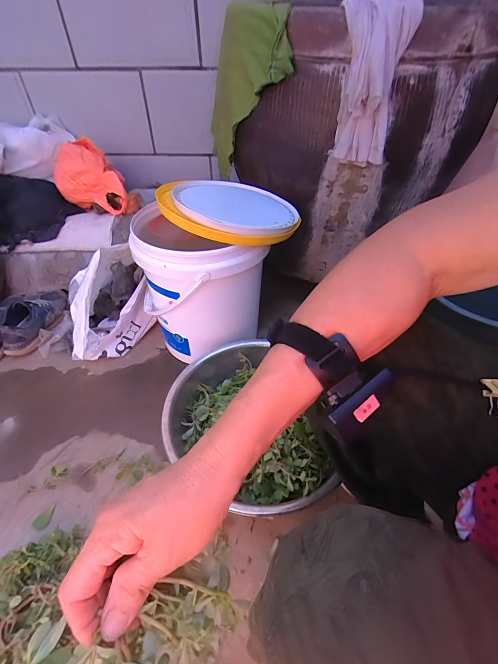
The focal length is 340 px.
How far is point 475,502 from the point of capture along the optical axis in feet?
1.008

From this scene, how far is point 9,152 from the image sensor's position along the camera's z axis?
1164 millimetres

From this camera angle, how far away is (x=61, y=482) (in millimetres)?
643

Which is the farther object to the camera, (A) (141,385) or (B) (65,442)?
(A) (141,385)

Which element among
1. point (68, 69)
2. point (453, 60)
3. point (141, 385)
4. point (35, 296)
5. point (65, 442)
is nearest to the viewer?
point (453, 60)

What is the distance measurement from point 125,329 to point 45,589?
550 mm

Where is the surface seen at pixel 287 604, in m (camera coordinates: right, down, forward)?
(0.019, 0.133, 0.165)

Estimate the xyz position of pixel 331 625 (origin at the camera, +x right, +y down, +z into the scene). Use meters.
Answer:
(0.037, 0.130, 0.150)

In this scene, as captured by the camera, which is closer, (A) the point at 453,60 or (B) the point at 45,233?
(A) the point at 453,60

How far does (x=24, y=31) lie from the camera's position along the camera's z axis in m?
1.046

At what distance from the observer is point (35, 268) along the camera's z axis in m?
1.013

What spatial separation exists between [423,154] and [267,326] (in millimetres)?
529

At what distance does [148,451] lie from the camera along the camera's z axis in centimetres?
69.7

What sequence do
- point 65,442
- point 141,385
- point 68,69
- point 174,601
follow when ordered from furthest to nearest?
point 68,69 > point 141,385 > point 65,442 > point 174,601

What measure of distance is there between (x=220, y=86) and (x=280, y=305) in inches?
21.71

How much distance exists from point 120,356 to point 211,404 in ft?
1.036

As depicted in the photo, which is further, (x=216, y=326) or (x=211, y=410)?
(x=216, y=326)

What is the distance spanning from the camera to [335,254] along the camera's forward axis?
0.949 m

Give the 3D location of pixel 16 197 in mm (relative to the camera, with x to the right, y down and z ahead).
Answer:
(-729, -421, 1060)

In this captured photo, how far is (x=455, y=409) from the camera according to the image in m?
0.319

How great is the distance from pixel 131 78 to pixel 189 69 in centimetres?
19.7

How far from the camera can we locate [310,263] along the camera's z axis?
100.1 centimetres

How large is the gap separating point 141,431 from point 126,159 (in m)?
1.121
